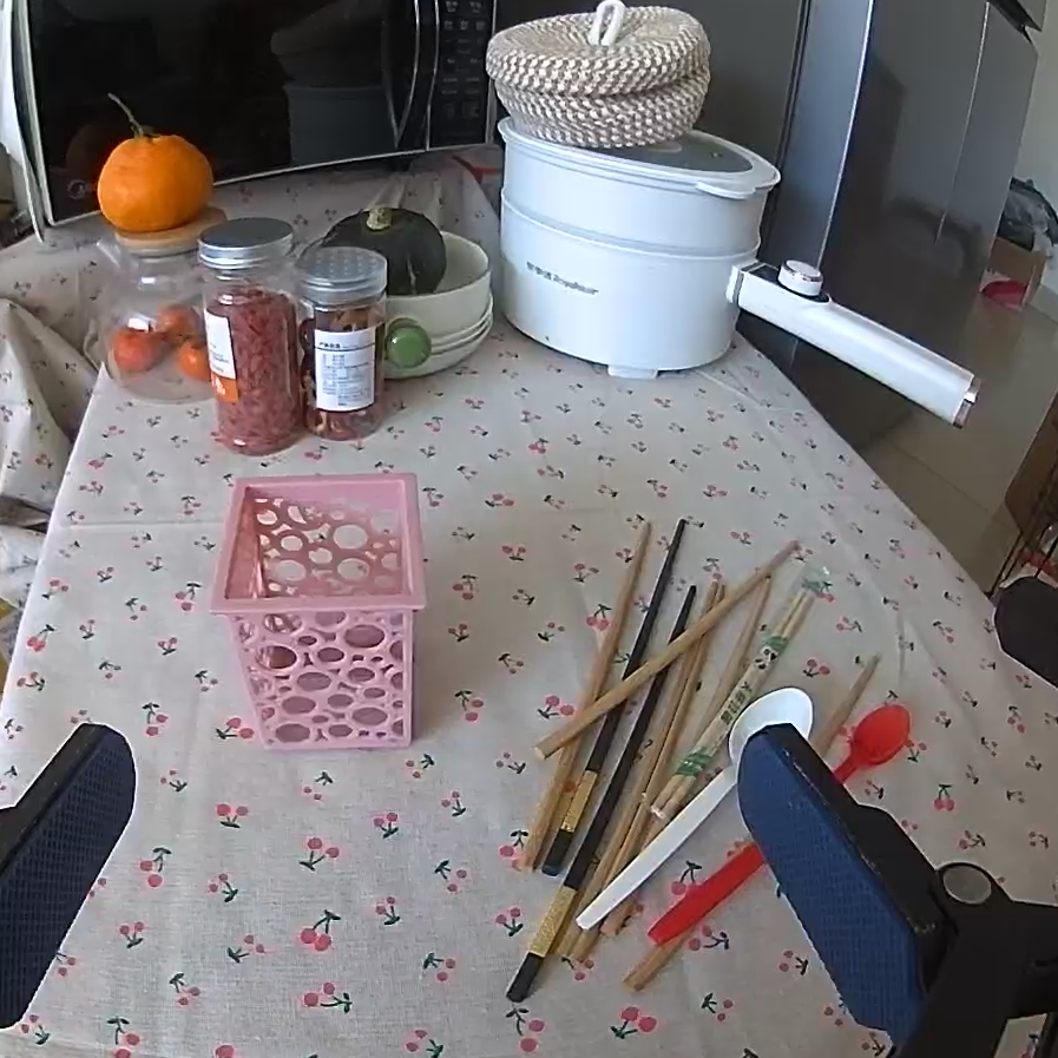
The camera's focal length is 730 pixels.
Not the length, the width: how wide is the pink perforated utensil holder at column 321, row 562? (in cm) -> Approx. 7.2 cm.
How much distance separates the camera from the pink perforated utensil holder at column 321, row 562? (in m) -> Approx. 0.331 m.
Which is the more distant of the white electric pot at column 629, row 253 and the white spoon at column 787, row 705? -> The white electric pot.
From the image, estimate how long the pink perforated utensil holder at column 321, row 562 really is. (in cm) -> Approx. 12.0 cm.
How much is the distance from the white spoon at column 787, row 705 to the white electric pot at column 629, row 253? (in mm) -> Approx. 341 mm.
